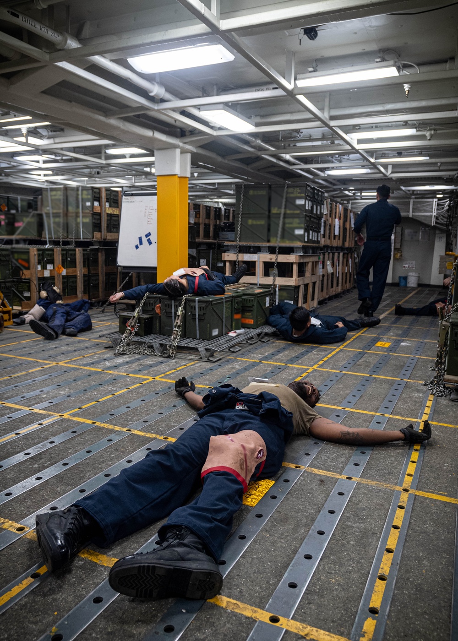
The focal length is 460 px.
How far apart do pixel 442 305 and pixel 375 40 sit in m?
4.58

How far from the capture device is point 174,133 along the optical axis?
982 cm

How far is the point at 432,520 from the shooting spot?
117 inches

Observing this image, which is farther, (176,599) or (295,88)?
(295,88)

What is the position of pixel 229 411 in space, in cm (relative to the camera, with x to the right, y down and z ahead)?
(1, 70, 355)

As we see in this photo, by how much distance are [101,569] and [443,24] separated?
6.87 metres

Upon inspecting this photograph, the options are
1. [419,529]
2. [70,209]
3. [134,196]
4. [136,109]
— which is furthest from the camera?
[70,209]

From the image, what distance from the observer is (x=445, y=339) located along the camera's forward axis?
20.0ft

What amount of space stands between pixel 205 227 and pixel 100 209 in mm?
4038

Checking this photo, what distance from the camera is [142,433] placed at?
4293 millimetres

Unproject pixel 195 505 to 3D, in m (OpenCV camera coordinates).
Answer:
(-0.18, 1.00, 2.50)

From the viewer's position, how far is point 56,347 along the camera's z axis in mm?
7988

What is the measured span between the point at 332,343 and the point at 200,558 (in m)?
6.94

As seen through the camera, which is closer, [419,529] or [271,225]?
[419,529]

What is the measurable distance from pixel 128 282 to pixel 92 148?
402cm

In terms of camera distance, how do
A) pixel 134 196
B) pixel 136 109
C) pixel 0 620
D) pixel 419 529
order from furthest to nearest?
pixel 134 196 → pixel 136 109 → pixel 419 529 → pixel 0 620

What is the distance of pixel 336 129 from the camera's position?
351 inches

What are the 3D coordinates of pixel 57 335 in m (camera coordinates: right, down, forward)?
(-3.23, 0.29, 8.71)

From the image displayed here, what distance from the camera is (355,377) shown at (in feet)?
21.2

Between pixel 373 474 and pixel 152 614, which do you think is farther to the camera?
pixel 373 474

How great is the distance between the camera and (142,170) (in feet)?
52.1

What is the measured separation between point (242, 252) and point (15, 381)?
7.11 m

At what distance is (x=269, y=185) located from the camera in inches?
453
